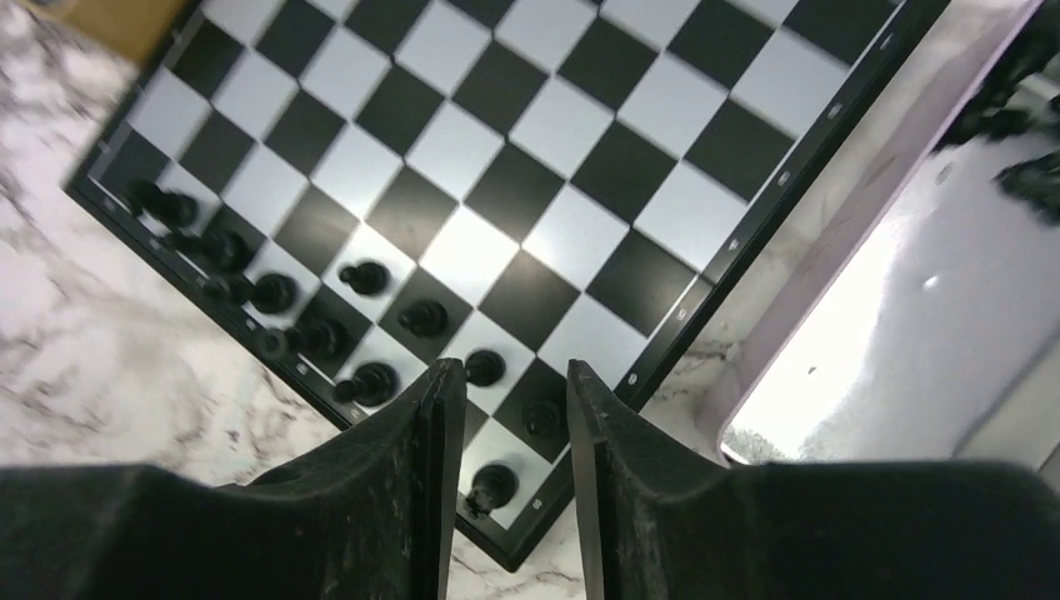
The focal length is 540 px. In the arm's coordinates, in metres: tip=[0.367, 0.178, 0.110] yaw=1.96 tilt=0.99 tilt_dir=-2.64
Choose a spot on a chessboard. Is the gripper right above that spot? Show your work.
Chessboard: pixel (488, 181)
Spot straight below the gripper: (548, 368)
Gap right in the image ≈ -0.024 m
Gap up in the image ≈ 0.077 m
Image right, in the arm's axes = (cos(yaw), sin(yaw)) = (cos(1.96), sin(1.96)) = (-0.379, 0.925)
Image up, in the arm's axes = (-sin(yaw), cos(yaw)) = (-0.925, -0.379)
Move = gap right × image right + gap up × image up = -0.024 × (-0.379, 0.925) + 0.077 × (-0.925, -0.379) = (-0.062, -0.051) m
Target = tip + move = (0.367, 0.178) + (-0.062, -0.051) = (0.305, 0.127) m
Distance to move = √((-0.062)² + (-0.051)²) = 0.080 m
Lined up (within 0.02 m)? 0.080 ≥ 0.02, so no
